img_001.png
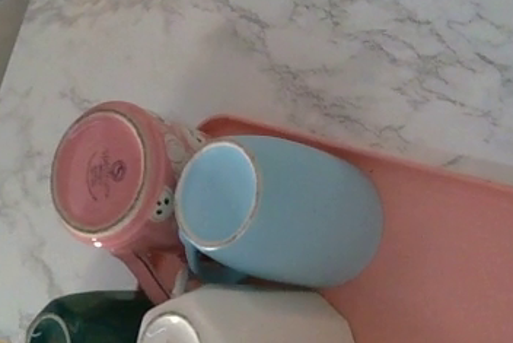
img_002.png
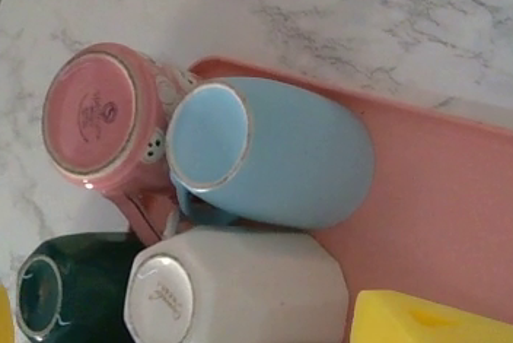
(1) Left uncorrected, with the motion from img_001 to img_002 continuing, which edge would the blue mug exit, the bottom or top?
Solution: Top.
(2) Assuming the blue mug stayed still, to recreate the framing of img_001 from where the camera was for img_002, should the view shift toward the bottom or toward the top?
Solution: Toward the top.
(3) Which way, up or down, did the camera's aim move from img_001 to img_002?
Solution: Down.
